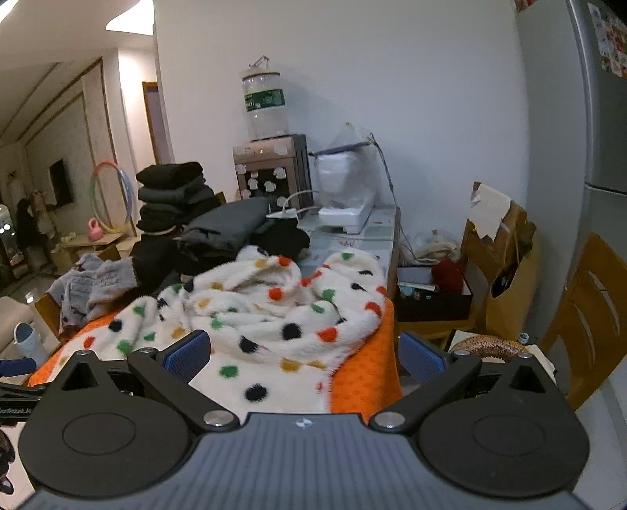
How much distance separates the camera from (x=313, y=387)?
423 millimetres

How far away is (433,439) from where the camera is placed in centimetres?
4.7

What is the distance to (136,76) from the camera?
234.9 centimetres

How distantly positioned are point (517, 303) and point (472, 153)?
0.705 m

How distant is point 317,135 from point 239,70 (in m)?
0.525

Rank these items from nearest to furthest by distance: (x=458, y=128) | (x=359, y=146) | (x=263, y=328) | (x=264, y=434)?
1. (x=264, y=434)
2. (x=263, y=328)
3. (x=359, y=146)
4. (x=458, y=128)

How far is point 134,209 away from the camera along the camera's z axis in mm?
2888

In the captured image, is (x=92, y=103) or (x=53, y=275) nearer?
(x=92, y=103)

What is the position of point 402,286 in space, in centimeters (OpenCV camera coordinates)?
(35.8, 8.5, 102.4)

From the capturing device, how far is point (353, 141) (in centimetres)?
108.8

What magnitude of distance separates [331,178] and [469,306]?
0.707m

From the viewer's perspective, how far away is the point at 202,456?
0.143 ft

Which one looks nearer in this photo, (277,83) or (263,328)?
(263,328)

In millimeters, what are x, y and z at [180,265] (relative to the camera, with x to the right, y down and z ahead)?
(-334, 5, 746)

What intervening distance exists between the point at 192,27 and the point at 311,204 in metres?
1.194

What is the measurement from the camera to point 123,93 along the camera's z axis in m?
2.263

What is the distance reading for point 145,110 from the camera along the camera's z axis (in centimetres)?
261.8
